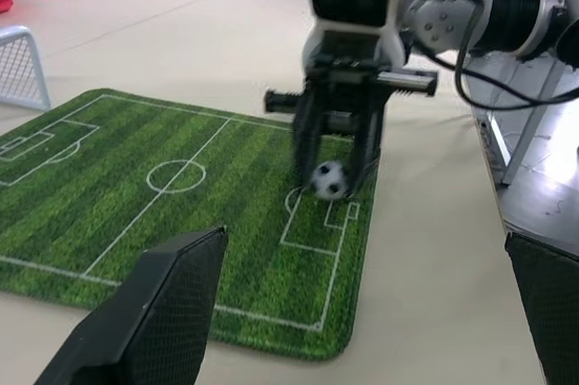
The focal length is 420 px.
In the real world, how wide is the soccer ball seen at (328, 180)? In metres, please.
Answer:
0.019 metres
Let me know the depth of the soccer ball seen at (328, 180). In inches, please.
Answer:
9.1 inches
